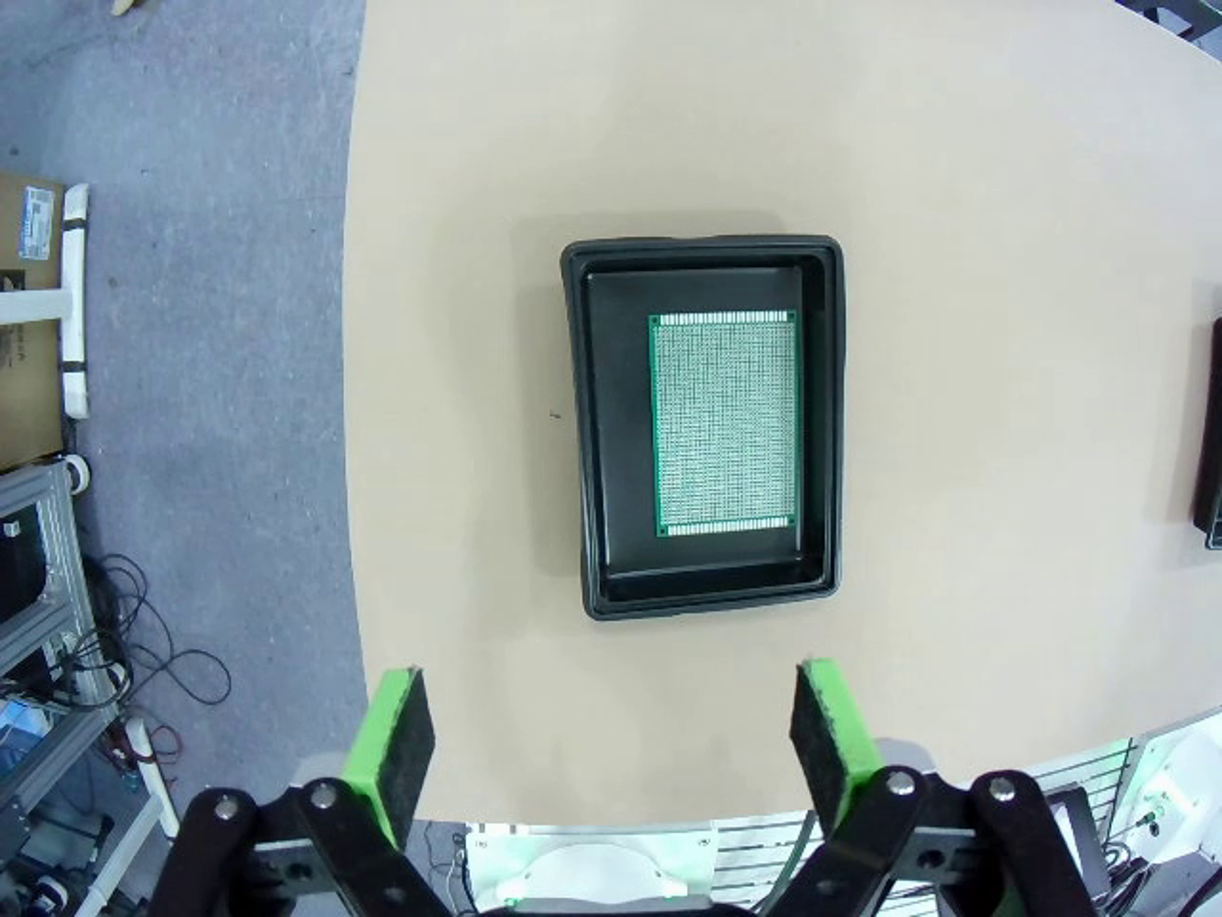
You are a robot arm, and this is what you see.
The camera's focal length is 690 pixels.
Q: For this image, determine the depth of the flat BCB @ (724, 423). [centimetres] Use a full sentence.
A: Along the camera's viewing axis, the flat BCB @ (724, 423) is 36.0 centimetres out.
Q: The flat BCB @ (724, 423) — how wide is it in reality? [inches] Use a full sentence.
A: The estimated width of the flat BCB @ (724, 423) is 3.1 inches.
